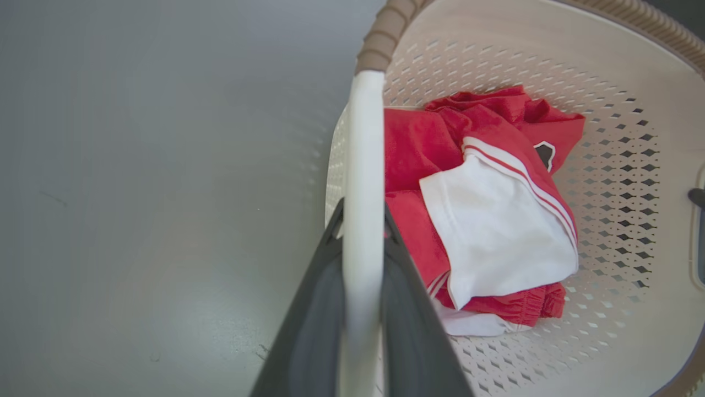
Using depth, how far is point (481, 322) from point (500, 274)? 1.8 in
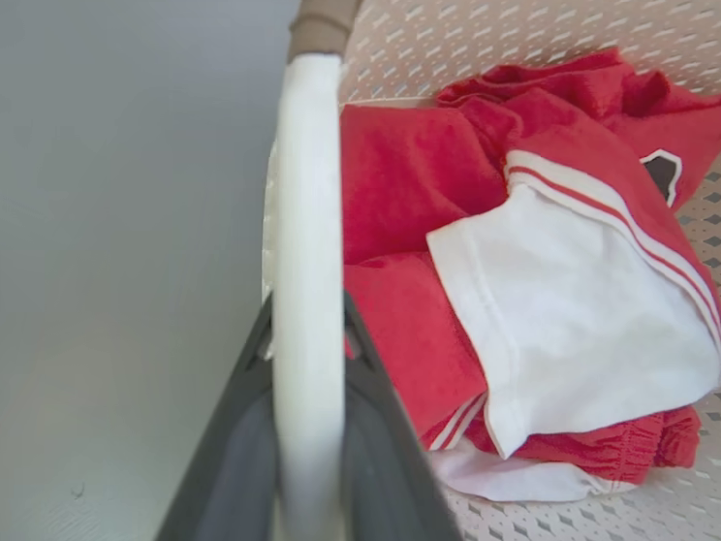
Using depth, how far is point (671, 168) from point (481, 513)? 6.7 in
